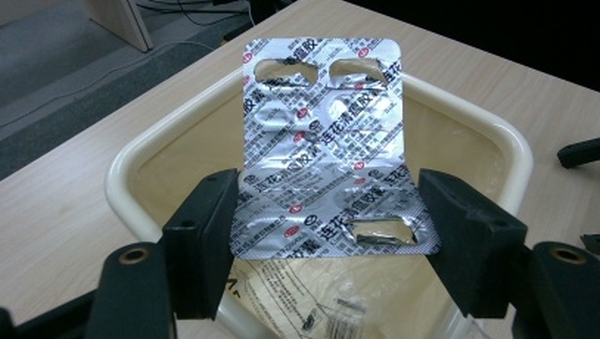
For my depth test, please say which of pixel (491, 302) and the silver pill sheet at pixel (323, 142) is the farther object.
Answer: silver pill sheet at pixel (323, 142)
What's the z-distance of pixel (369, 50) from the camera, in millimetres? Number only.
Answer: 97
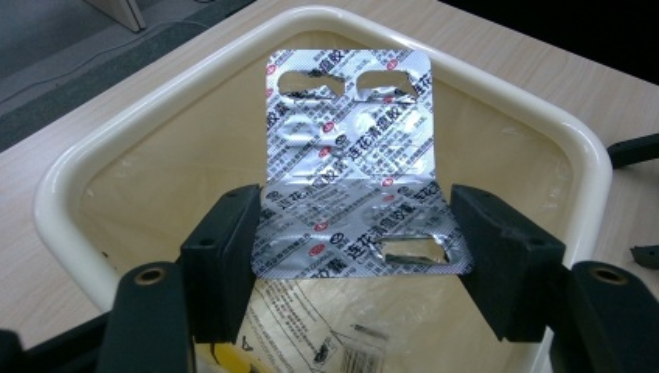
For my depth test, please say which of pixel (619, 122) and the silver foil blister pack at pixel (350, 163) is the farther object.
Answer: pixel (619, 122)
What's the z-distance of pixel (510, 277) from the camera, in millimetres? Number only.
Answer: 69
